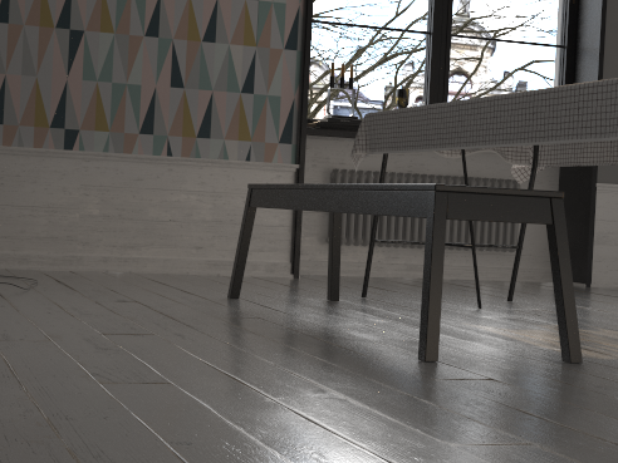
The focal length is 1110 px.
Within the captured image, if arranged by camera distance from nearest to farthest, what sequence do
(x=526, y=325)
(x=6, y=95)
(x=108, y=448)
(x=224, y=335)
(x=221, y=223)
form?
1. (x=108, y=448)
2. (x=224, y=335)
3. (x=526, y=325)
4. (x=6, y=95)
5. (x=221, y=223)

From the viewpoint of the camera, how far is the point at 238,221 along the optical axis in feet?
18.9

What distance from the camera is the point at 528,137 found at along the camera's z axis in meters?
3.59

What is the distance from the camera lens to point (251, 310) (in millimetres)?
3967

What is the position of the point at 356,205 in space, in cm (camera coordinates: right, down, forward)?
(14, -8, 339)

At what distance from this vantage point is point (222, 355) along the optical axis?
9.07ft

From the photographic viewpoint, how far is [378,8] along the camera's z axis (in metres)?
39.9

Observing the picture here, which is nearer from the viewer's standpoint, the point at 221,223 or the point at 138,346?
the point at 138,346

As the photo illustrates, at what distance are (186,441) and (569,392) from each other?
1.09m

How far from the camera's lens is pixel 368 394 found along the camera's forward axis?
231 centimetres

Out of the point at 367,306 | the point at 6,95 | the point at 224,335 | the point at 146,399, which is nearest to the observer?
the point at 146,399

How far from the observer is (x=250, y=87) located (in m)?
5.74

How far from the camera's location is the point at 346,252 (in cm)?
630

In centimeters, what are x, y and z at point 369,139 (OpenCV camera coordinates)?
(25, -39, 471)

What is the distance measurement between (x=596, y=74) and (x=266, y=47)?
1981mm

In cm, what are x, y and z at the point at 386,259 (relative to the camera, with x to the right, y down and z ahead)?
(43, 16, 639)

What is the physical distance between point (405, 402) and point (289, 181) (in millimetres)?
3650

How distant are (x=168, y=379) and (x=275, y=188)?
5.87 ft

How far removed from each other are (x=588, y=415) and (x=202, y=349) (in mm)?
1026

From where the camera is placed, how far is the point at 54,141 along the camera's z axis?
5.38m

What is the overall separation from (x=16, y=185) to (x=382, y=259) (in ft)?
7.07

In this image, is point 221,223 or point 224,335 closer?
point 224,335

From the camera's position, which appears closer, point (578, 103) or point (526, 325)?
point (578, 103)
